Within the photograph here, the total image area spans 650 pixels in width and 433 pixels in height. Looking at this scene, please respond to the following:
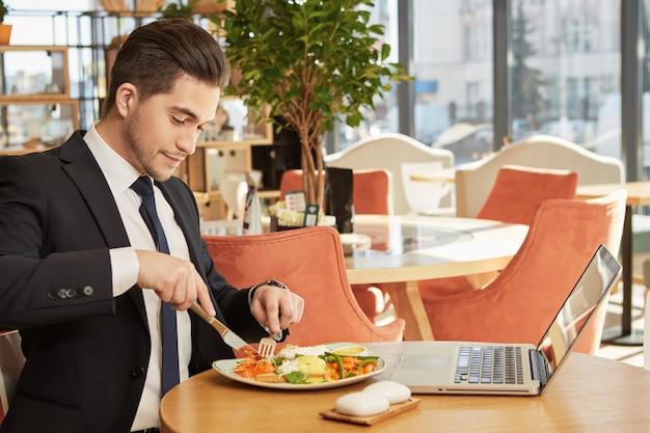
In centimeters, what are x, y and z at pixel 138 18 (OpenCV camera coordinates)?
(-141, -150, 730)

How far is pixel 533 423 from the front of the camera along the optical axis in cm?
139

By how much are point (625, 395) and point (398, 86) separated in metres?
7.44

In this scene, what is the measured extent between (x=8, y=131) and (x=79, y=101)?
28.8 inches

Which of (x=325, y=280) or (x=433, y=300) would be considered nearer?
(x=325, y=280)

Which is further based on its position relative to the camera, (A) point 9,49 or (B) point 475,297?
(A) point 9,49

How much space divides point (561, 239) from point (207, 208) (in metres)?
4.75

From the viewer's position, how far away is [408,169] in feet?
25.3

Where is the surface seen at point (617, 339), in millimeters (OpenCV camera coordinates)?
(1636, 686, 5406)

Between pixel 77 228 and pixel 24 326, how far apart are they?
0.27m

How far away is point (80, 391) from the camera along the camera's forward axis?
68.5 inches

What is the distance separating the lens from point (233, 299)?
2.00 metres

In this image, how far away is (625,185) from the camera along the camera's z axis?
5.72 m

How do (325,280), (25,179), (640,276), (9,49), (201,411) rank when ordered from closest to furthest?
(201,411) < (25,179) < (325,280) < (640,276) < (9,49)

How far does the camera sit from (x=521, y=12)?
7656 mm

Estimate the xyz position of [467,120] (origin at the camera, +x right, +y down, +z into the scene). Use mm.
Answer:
(1222, -817, 8266)

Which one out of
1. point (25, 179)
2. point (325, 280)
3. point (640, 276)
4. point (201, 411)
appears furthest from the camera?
point (640, 276)

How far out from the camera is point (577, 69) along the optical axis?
23.9ft

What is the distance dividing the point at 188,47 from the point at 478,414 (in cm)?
87

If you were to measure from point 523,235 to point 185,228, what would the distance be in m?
2.14

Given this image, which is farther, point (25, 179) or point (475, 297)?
point (475, 297)

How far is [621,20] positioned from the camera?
22.2 feet

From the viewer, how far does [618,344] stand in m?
5.32
